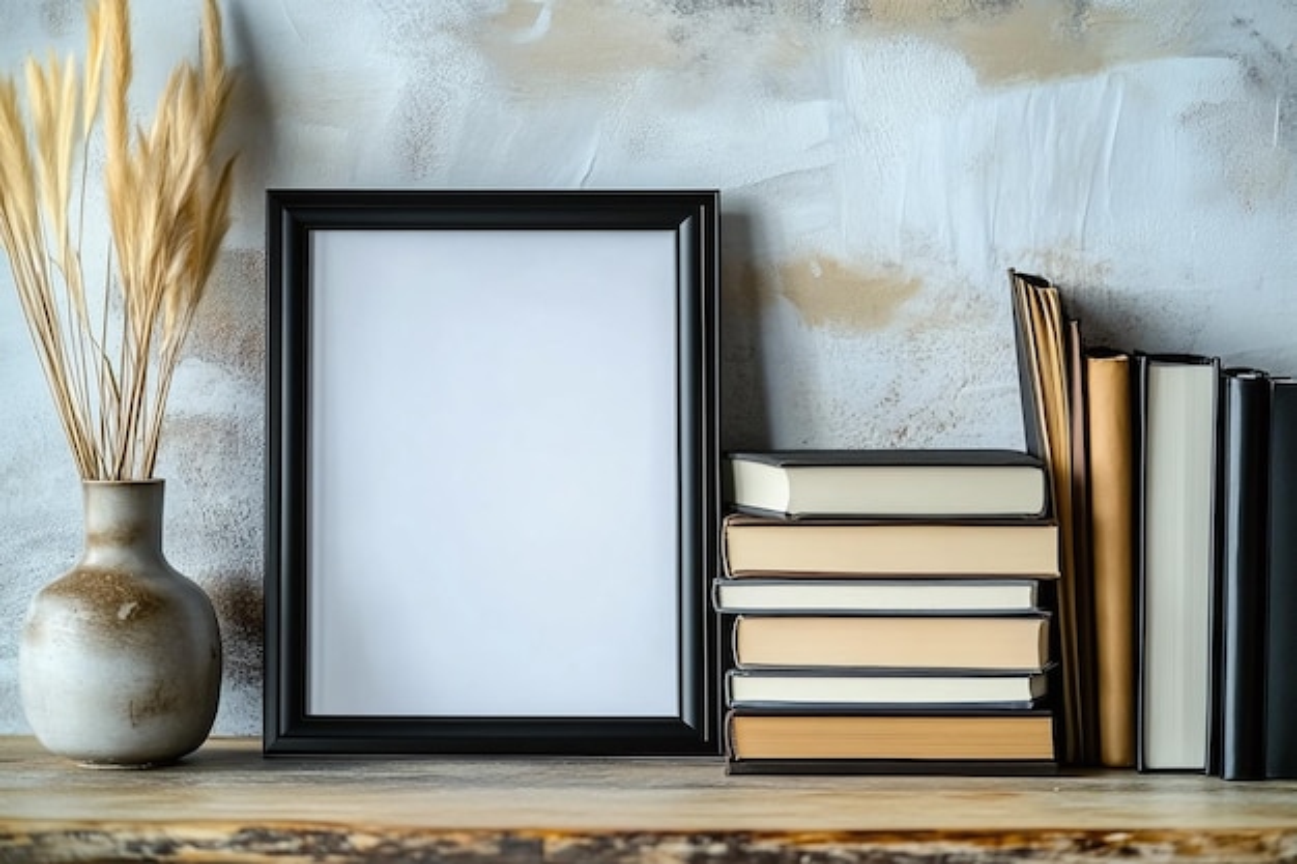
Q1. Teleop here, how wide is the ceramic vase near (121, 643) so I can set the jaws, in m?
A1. around 0.102 metres

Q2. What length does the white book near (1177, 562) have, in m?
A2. around 0.213 metres

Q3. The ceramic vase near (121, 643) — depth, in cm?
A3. around 130.1 centimetres

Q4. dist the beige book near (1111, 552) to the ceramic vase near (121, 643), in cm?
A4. around 51.1 centimetres

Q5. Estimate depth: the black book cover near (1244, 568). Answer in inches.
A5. around 50.7 inches

